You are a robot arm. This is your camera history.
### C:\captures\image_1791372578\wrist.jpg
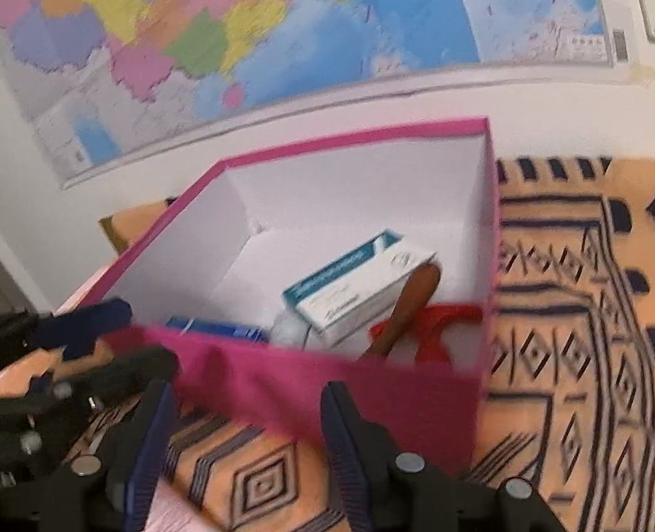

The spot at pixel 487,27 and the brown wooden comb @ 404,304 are 9.9 inches apart.
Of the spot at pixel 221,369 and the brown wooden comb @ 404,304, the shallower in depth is the spot at pixel 221,369.
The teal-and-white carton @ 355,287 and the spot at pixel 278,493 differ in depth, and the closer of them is the spot at pixel 278,493.
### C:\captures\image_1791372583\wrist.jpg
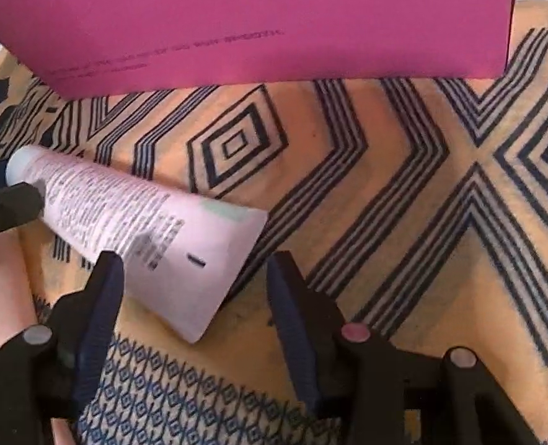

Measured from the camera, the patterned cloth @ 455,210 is 4.7 inches away.
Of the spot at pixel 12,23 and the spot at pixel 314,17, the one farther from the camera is the spot at pixel 12,23.
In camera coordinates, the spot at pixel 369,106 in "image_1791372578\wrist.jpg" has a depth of 14.4 inches.
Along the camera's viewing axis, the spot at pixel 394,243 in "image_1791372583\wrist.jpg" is 4.8 inches out.
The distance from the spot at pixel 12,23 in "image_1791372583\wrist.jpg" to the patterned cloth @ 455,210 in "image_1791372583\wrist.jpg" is 9.6 inches.
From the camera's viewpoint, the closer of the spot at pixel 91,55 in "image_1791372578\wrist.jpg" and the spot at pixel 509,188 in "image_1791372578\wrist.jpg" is the spot at pixel 509,188 in "image_1791372578\wrist.jpg".
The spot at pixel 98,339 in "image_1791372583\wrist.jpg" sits 3.3 inches from the camera.
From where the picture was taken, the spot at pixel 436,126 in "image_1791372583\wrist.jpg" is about 5.3 inches away.
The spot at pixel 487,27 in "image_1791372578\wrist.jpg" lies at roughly 10.6 inches from the camera.
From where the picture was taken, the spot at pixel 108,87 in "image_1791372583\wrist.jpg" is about 8.4 inches away.
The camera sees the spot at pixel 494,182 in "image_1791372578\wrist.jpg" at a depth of 8.2 inches.
